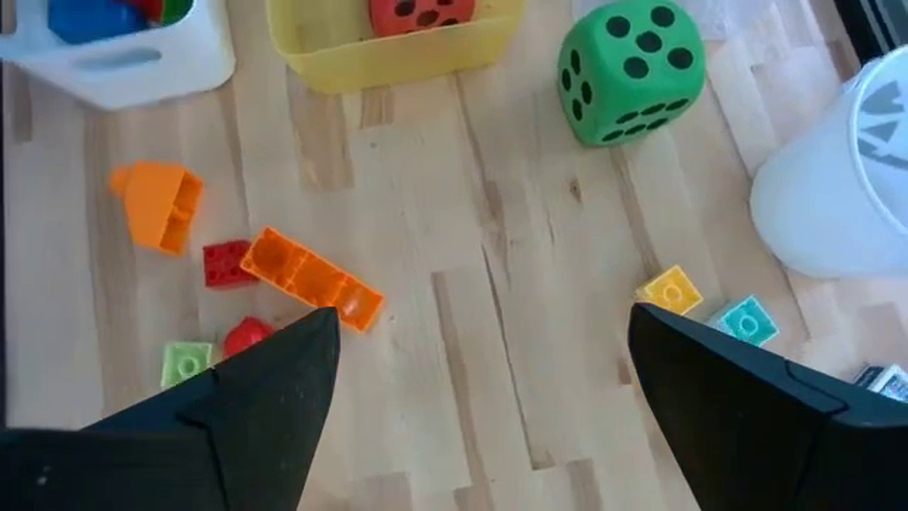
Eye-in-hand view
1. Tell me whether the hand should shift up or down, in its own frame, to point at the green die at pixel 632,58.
up
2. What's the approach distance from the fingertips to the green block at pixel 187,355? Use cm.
about 17.8 cm
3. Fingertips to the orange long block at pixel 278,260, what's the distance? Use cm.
about 23.7 cm
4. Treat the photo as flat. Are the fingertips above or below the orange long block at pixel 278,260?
below
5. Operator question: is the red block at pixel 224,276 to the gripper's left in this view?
yes
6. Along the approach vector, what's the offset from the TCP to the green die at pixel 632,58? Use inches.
about 9.3 in
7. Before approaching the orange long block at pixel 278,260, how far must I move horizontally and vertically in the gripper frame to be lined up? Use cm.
left by 12.6 cm / down by 5.8 cm
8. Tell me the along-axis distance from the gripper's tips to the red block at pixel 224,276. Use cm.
about 21.0 cm
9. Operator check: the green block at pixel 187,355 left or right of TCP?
left
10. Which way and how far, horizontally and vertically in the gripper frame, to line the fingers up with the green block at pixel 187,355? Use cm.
left by 19.4 cm / down by 12.4 cm
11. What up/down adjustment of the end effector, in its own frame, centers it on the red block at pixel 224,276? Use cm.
down by 7.7 cm
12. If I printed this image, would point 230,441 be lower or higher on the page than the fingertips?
lower
